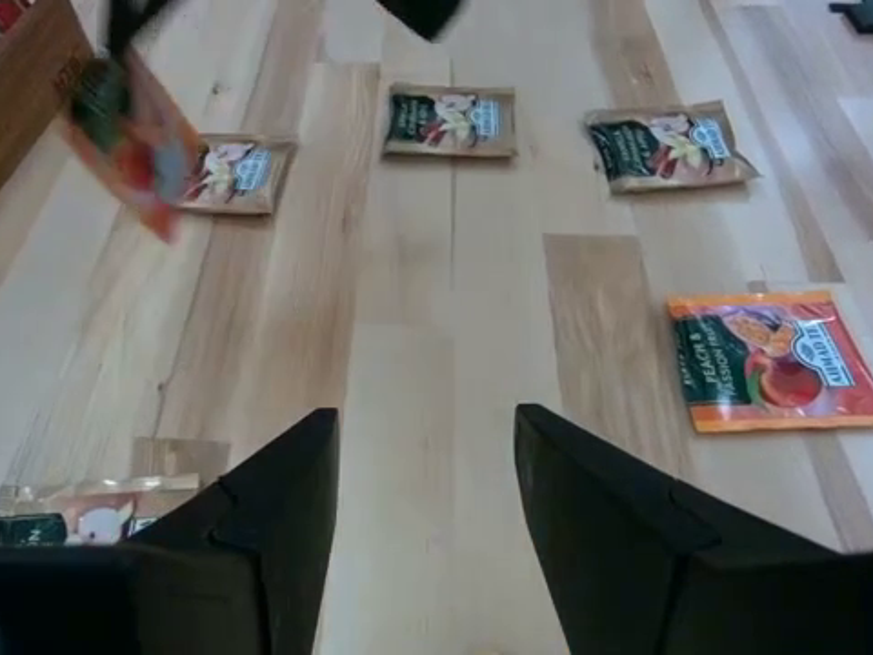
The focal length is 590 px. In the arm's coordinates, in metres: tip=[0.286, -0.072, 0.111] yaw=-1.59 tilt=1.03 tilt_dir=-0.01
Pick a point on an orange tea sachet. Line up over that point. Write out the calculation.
Orange tea sachet: pixel (775, 373)
Where the gripper would land: (410, 601)
Gap right in the image ≈ 0.149 m
Gap up in the image ≈ 0.082 m
Image right, in the arm's axes = (cos(yaw), sin(yaw)) = (cos(-1.59), sin(-1.59)) = (-0.019, -1.000)
Image up, in the arm's axes = (-sin(yaw), cos(yaw)) = (1.000, -0.019)
Move = gap right * image right + gap up * image up = 0.149 * (-0.019, -1.000) + 0.082 * (1.000, -0.019) = (0.079, -0.151) m
Goal = tip + move = (0.286, -0.072) + (0.079, -0.151) = (0.365, -0.223) m
Length of the move = sqrt(0.079^2 + (-0.151)^2) = 0.170 m
Lined up before the move (within 0.02 m)? 0.170 >= 0.02, so no
